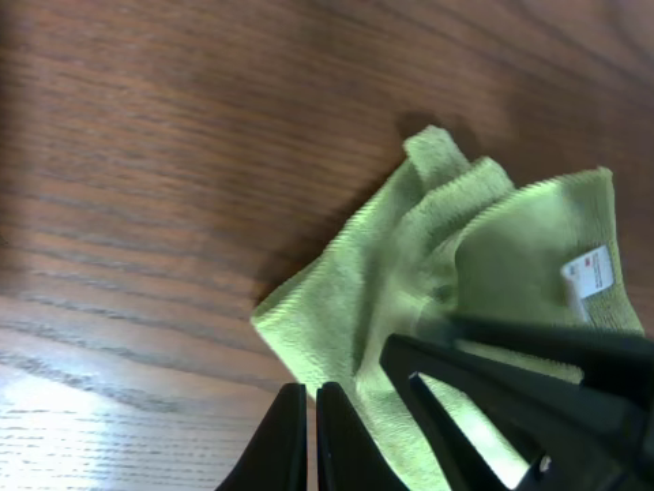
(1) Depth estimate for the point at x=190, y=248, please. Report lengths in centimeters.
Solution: approx. 19.2 cm
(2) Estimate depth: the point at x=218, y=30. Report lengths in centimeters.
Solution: approx. 19.2 cm
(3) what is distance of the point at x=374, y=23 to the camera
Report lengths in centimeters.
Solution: approx. 21.4 cm
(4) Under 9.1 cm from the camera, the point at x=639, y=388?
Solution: no
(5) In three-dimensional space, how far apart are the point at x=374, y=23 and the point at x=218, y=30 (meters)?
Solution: approx. 0.075 m
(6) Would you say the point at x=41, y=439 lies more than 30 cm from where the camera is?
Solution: no
